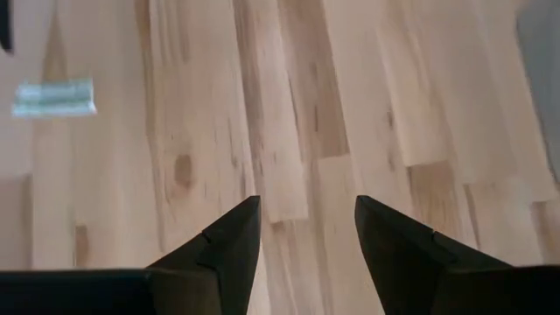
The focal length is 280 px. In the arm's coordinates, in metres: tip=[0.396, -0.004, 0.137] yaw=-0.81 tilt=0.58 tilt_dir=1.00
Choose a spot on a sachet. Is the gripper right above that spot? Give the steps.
Sachet: pixel (53, 99)
Where the gripper would land: (321, 211)
Offset right in the picture ~ -0.269 m
Offset up in the picture ~ 0.111 m
Picture right, in the arm's axes = (cos(yaw), sin(yaw)) = (cos(-0.81), sin(-0.81)) = (0.689, -0.724)
Picture up, in the arm's axes = (-sin(yaw), cos(yaw)) = (0.724, 0.689)
Move = offset right * picture right + offset up * picture up = -0.269 * (0.689, -0.724) + 0.111 * (0.724, 0.689) = (-0.105, 0.271) m
Target = tip + move = (0.396, -0.004) + (-0.105, 0.271) = (0.291, 0.267) m
Distance to move = sqrt((-0.105)**2 + 0.271**2) = 0.291 m
Lined up (within 0.02 m)? 0.291 >= 0.02, so no
